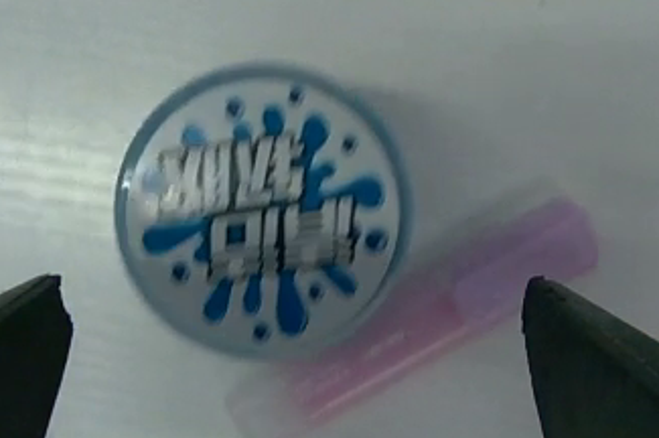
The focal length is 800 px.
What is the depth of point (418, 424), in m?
0.242
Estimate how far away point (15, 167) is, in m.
0.234
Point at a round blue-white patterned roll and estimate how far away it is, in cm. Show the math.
Location: (262, 195)
Edge pixels: (116, 210), (408, 210)
Apparent size = 408 - 116 = 292 px
True size: about 6.2 cm
Depth = focal length * true size / apparent size = 800 * 6.2 / 292 = 17.0 cm
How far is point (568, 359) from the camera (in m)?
0.123
